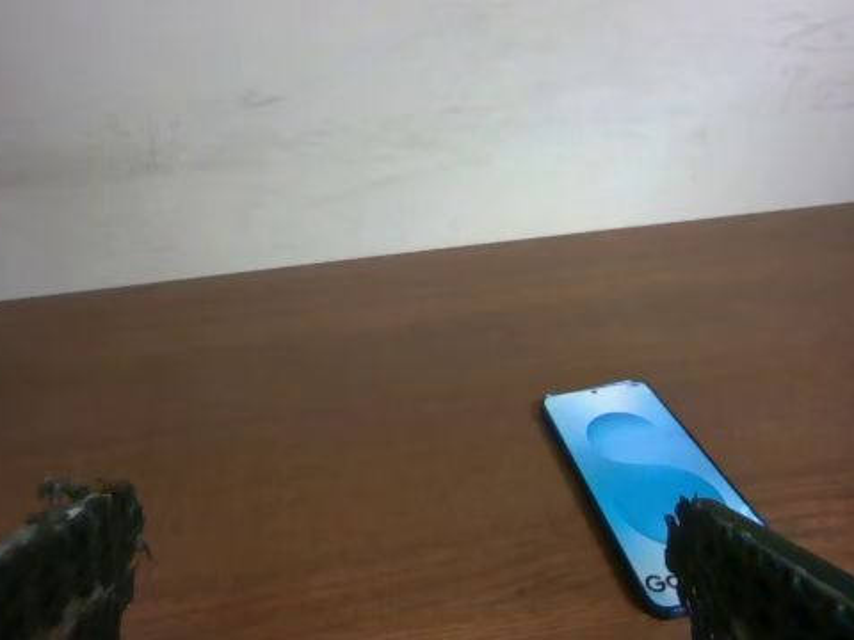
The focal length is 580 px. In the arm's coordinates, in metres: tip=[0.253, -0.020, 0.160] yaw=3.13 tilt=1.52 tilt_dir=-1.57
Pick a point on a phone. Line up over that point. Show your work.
Phone: pixel (641, 463)
Going straight down, the gripper lands: below the image
Gap right in the image ≈ 0.115 m
Gap up in the image ≈ 0.180 m
Image right, in the arm's axes = (cos(yaw), sin(yaw)) = (cos(3.13), sin(3.13)) = (-1.000, 0.012)
Image up, in the arm's axes = (-sin(yaw), cos(yaw)) = (-0.012, -1.000)
Move = gap right × image right + gap up × image up = 0.115 × (-1.000, 0.012) + 0.180 × (-0.012, -1.000) = (-0.117, -0.179) m
New position = tip + move = (0.253, -0.020) + (-0.117, -0.179) = (0.136, -0.199) m
Length of the move = √((-0.117)² + (-0.179)²) = 0.214 m
Already lined up (within 0.02 m)? 0.214 ≥ 0.02, so no
